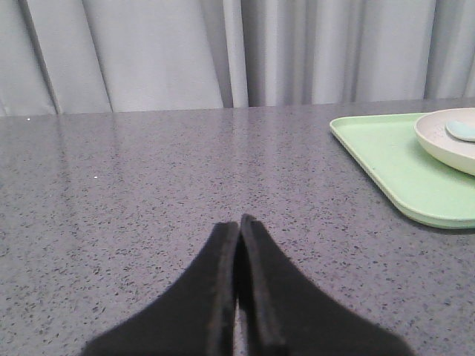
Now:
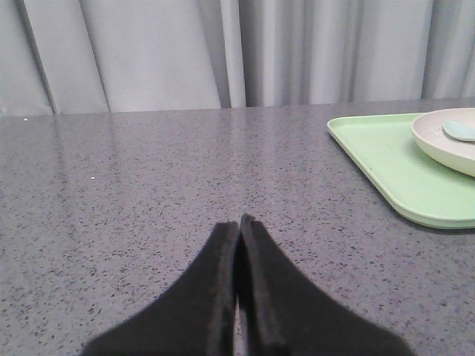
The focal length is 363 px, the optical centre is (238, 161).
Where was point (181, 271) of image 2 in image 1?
[184, 270]
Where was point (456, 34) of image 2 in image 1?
[458, 34]
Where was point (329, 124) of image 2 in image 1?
[331, 123]
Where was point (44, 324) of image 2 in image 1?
[49, 322]
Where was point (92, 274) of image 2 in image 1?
[96, 272]
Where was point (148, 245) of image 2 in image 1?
[152, 244]
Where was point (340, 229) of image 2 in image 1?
[343, 229]
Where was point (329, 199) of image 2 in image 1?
[332, 198]
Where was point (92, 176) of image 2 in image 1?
[95, 176]
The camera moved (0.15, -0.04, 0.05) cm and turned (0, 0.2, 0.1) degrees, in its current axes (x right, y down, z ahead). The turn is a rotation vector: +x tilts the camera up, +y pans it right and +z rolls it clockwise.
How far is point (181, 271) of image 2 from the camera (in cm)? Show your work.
In image 1: (184, 270)
Lens distortion: small
Without the rotation = (184, 270) rotated by (0, -0.2, -0.1) degrees = (183, 270)
Parallax in x = 183 - 181 = 2 px, too small to triangulate
Depth ≈ 24.2 cm
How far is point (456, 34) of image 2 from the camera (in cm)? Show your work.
In image 1: (458, 34)
Lens distortion: small
Without the rotation = (458, 34) rotated by (0, -0.2, -0.1) degrees = (456, 34)
Parallax in x = 456 - 456 = 0 px, too small to triangulate
Depth ≈ 60.8 cm
